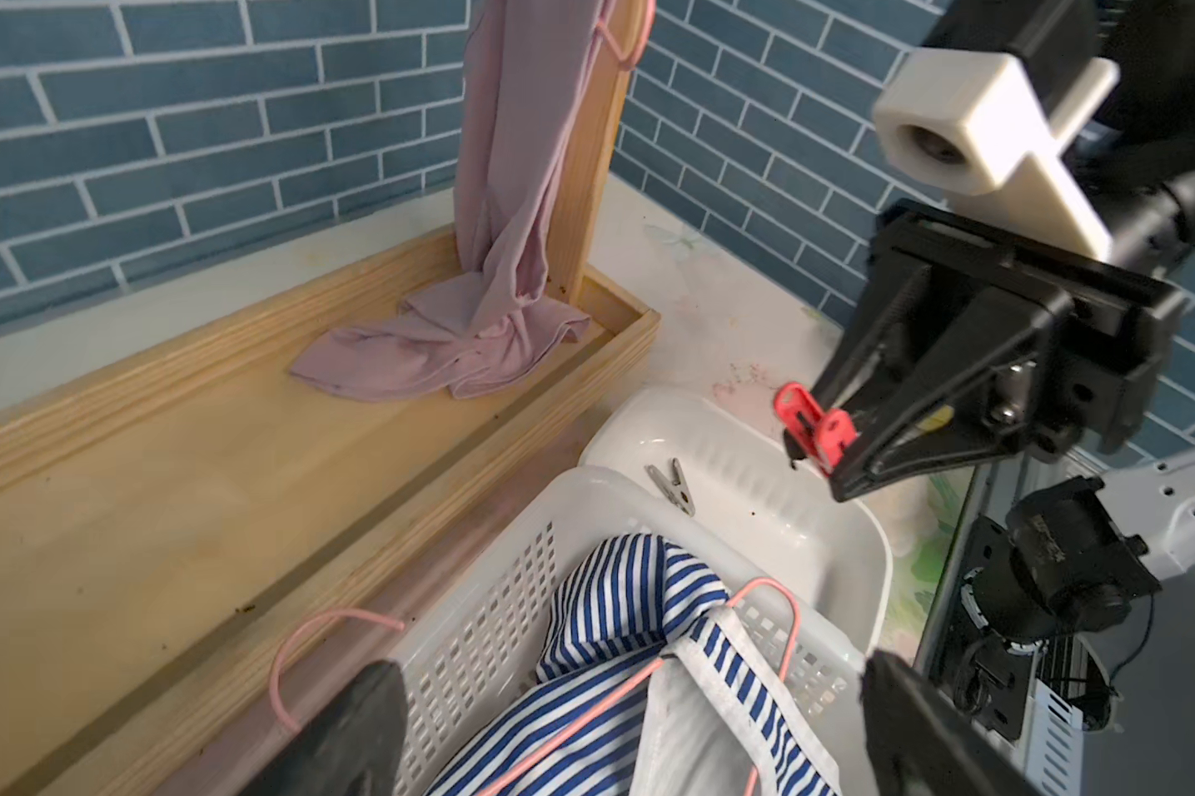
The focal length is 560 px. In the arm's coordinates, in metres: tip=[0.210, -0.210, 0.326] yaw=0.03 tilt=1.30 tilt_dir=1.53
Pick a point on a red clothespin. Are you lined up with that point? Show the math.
Red clothespin: pixel (814, 421)
Spot straight below the gripper: below the image
Gap right in the image ~ 0.073 m
Gap up in the image ~ 0.088 m
Image right, in the arm's axes = (cos(yaw), sin(yaw)) = (cos(0.03), sin(0.03)) = (1.000, 0.030)
Image up, in the arm's axes = (-sin(yaw), cos(yaw)) = (-0.030, 1.000)
Move = gap right * image right + gap up * image up = 0.073 * (1.000, 0.030) + 0.088 * (-0.030, 1.000) = (0.070, 0.090) m
New position = tip + move = (0.210, -0.210) + (0.070, 0.090) = (0.280, -0.120) m
Length of the move = sqrt(0.070**2 + 0.090**2) = 0.114 m
Lined up (within 0.02 m)? 0.114 >= 0.02, so no
